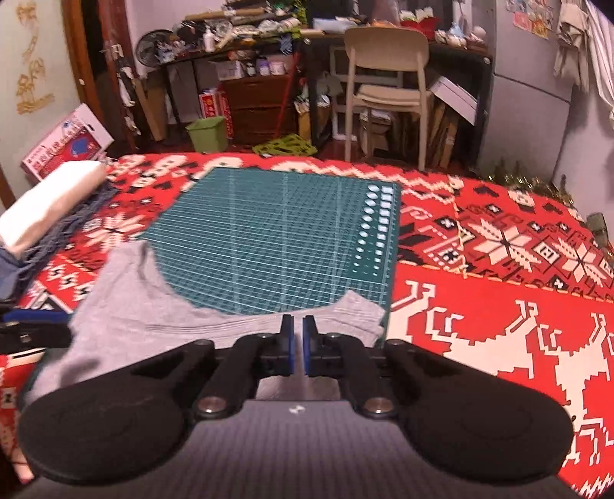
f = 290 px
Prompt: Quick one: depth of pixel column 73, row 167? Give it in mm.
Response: 378 millimetres

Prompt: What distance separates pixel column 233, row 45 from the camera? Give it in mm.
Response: 1410 millimetres

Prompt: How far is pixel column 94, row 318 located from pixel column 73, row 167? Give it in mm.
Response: 347 millimetres

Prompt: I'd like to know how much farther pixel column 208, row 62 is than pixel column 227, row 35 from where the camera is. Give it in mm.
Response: 484 millimetres

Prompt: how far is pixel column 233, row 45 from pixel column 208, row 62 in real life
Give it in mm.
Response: 629 millimetres

